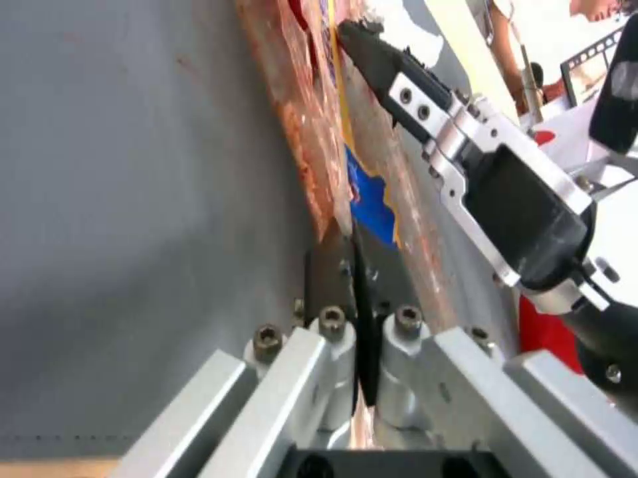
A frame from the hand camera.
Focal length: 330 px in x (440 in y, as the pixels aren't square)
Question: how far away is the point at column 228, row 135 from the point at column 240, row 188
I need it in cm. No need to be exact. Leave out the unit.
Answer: 2

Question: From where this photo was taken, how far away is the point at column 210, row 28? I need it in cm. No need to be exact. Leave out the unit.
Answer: 14

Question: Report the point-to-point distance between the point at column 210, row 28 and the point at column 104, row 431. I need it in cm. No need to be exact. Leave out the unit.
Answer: 12

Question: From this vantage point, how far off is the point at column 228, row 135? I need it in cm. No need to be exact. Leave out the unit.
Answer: 14

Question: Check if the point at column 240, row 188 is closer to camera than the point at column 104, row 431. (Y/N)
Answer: N.

